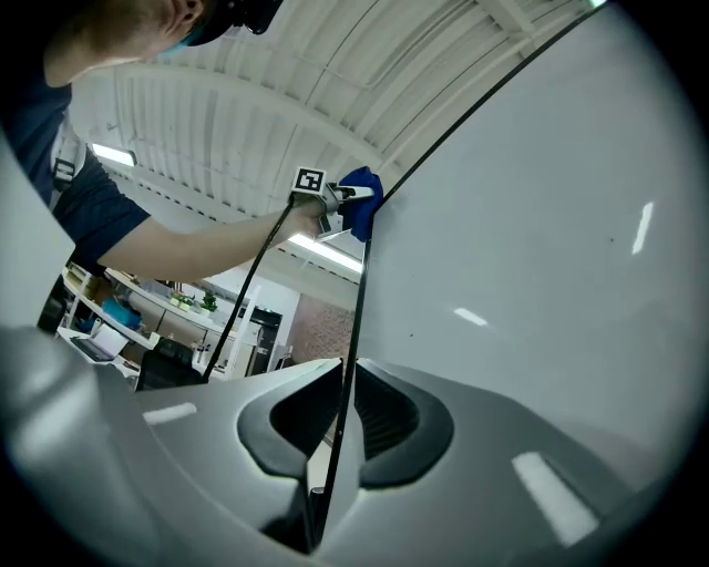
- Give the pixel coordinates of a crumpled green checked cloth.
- Not in this picture
- Where in the image do you see any cloth, and how far from the camera (in cm)?
- <363, 199>, 39 cm
- How much distance lies between the spot at <350, 313> and the spot at <254, 199>, point to point? No need to be exact.
- Approx. 250 cm
